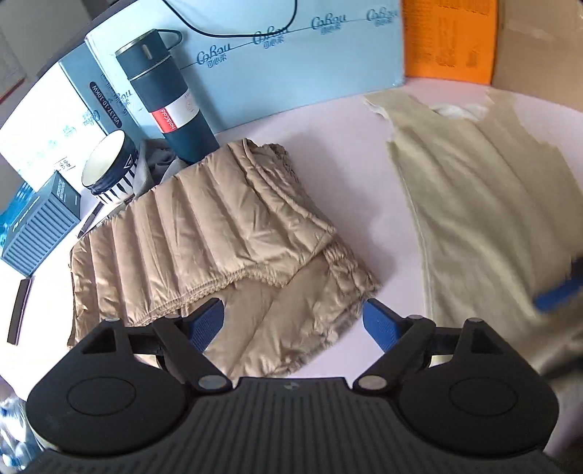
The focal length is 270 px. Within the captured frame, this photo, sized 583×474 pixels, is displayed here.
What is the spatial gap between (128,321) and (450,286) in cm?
33.4

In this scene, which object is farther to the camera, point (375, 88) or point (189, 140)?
point (375, 88)

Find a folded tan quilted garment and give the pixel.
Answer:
[226,248]

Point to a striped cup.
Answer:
(109,168)

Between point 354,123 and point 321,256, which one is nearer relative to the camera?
point 321,256

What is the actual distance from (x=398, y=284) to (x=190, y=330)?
0.20 meters

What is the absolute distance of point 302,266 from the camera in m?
0.24

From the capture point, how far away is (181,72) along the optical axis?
305 millimetres

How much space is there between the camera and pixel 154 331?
0.274 feet

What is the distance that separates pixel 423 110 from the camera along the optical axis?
0.36 metres

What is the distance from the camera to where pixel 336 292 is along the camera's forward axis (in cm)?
22.9

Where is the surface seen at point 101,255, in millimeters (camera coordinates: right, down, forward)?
(-241, 21, 284)

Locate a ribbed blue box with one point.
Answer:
[40, 226]

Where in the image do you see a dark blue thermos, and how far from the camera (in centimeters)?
[164,95], 29.4 centimeters

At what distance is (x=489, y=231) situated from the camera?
0.787ft

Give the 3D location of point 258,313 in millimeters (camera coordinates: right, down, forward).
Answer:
(-30, 66, 235)

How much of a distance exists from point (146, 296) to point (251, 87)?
0.34 m

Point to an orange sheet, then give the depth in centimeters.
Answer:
(448, 40), 33.9 centimeters

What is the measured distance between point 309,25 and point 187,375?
0.43 m

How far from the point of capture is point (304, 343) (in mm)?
220

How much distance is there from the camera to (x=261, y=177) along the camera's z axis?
0.939ft

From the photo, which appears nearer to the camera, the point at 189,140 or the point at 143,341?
the point at 143,341
